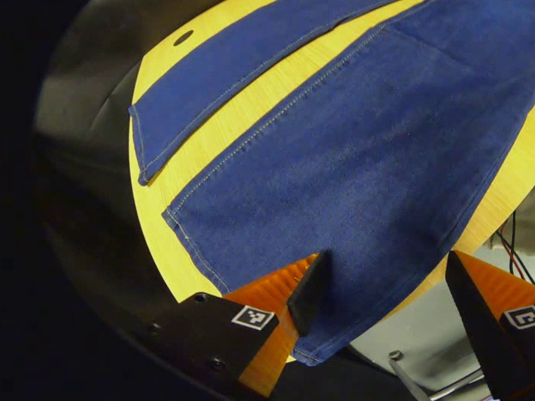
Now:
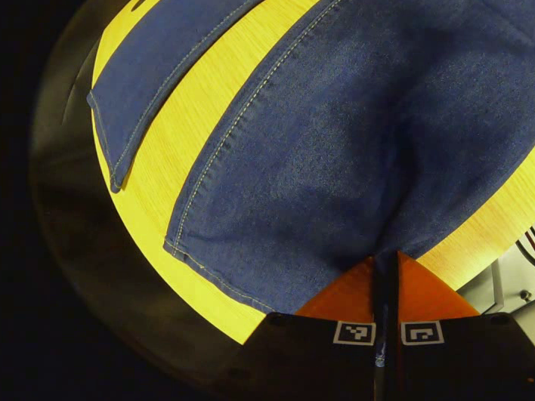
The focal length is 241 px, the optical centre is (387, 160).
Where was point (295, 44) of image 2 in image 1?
[308, 89]
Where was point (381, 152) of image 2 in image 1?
[361, 156]
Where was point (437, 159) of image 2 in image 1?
[403, 160]
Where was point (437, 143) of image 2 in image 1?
[403, 148]
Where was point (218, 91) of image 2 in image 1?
[251, 117]
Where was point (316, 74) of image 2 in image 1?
[321, 106]
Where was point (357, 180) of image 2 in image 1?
[342, 176]
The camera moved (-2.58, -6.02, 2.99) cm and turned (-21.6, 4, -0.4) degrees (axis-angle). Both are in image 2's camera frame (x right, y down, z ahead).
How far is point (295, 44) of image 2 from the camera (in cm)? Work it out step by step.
In image 1: (308, 89)
Lens distortion: too large to triangulate
Depth by eye: about 11.9 cm
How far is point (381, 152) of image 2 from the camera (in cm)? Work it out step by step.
In image 1: (361, 156)
Lens distortion: small
With the camera's turn undone = (361, 156) rotated by (21.6, -4, 0.4) degrees = (341, 59)
Shift in y = 59 - 152 = -93 px
Pixels from centre = 59 - 160 = -101 px
Depth = (focal length * move down - pixels from centre * move ahead) / shift = (241 * (-6.02) - (-101) * 2.99) / (-93) = (-1450.82 - (-301.99)) / (-93) = -1148.83 / (-93) = 12.4 cm
